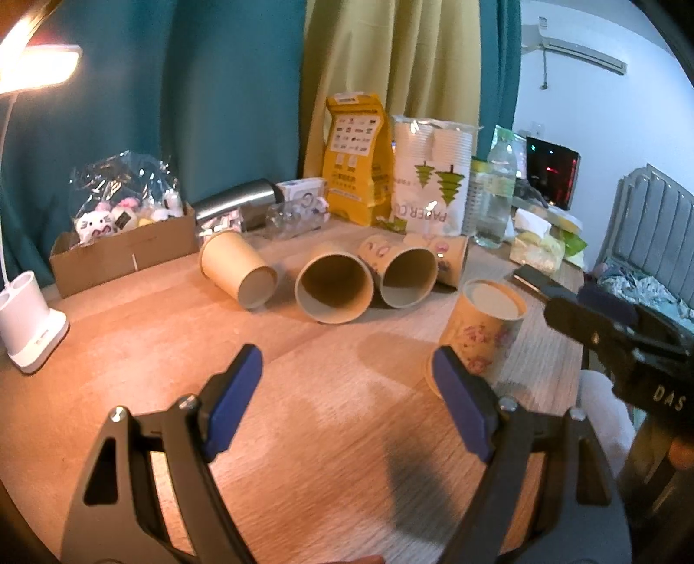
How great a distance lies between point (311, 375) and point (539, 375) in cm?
22.5

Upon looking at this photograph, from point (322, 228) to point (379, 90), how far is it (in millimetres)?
406

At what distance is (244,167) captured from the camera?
0.448 m

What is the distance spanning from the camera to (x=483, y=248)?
18.32 inches

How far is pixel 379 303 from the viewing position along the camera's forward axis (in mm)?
300

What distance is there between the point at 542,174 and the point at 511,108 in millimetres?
587

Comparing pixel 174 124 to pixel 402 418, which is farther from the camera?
pixel 174 124

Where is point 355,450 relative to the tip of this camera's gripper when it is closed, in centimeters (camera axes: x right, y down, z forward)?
(0.6, 7.7, 2.0)

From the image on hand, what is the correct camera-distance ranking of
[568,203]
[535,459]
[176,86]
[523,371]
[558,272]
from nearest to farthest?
[535,459], [523,371], [176,86], [558,272], [568,203]

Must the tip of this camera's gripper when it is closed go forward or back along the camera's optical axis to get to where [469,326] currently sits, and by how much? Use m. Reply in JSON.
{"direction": "forward", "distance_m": 0.034}

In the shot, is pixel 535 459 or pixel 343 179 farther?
pixel 343 179

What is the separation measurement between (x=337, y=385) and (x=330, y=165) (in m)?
0.469

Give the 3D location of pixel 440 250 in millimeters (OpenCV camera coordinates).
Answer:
(118, -38, 315)

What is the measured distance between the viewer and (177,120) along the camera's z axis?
0.327 metres

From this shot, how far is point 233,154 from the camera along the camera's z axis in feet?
1.371

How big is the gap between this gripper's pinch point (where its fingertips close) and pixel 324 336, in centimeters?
12.1

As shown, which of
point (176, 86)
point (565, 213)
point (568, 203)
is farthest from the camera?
point (568, 203)

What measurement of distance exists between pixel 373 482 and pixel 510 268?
1.342 ft

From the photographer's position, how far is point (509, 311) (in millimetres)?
164

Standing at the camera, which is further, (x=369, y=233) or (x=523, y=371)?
(x=369, y=233)

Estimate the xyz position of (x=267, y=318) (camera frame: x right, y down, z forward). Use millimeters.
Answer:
(-80, 38, 264)

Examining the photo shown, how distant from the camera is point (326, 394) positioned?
0.191 metres

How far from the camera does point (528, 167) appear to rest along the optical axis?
152.1cm

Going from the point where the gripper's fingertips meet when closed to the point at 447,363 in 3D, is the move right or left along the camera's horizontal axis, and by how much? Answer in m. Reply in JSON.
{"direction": "right", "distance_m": 0.042}

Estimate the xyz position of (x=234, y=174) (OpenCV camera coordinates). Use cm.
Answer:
(-20.8, -20.1, 44.1)

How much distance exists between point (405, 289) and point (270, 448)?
0.234 m

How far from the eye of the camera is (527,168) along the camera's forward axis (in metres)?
1.524
